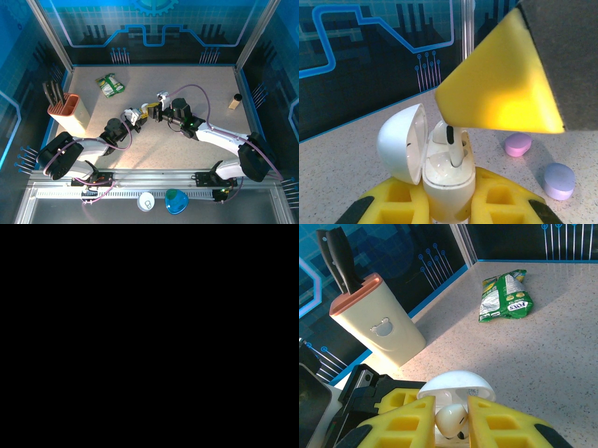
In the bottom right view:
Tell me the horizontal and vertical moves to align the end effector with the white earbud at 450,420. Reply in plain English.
The gripper is lined up with the white earbud at 450,420 once it moves 0.000 metres to the left and 0.002 metres down.
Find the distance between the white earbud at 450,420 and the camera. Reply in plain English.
The photo places the white earbud at 450,420 at a depth of 0.087 metres.
